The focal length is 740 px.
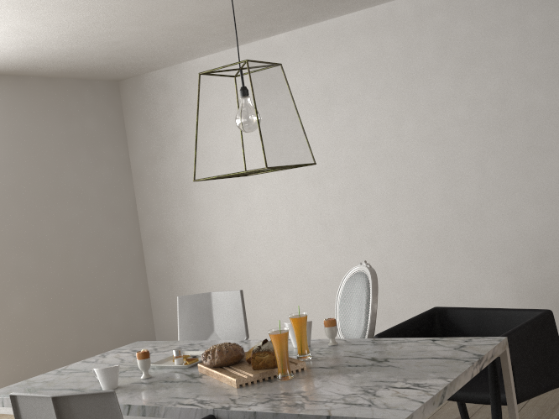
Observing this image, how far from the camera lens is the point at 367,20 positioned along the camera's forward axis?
5.18m

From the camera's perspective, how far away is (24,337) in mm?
5464

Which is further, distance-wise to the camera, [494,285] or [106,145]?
[106,145]

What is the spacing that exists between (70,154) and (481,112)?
10.6 ft

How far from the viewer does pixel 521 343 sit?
2.74 m

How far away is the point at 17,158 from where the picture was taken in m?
5.57

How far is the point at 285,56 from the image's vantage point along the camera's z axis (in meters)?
5.57

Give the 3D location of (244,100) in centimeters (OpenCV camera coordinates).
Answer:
(-12, -37, 252)

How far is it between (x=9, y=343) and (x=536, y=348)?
3.89 meters

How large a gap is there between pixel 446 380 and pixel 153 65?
4.51 m

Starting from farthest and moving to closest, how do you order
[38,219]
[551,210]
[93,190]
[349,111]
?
[93,190]
[38,219]
[349,111]
[551,210]

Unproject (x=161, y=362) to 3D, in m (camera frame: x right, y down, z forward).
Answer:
(-0.47, 0.61, 2.97)

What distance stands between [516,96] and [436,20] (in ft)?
2.43

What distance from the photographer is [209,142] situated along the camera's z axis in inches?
238

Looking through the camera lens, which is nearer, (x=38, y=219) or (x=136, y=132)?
(x=38, y=219)

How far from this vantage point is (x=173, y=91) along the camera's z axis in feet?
20.4

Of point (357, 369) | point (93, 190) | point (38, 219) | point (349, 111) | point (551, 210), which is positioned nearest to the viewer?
point (357, 369)

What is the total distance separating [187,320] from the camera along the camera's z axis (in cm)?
380

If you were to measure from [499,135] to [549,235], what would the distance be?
2.28 ft

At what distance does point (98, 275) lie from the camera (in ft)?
20.1

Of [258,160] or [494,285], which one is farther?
[258,160]

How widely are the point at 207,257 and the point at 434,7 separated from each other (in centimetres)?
269

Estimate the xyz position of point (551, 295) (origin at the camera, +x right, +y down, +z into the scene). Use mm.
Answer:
(1696, 532, 4682)
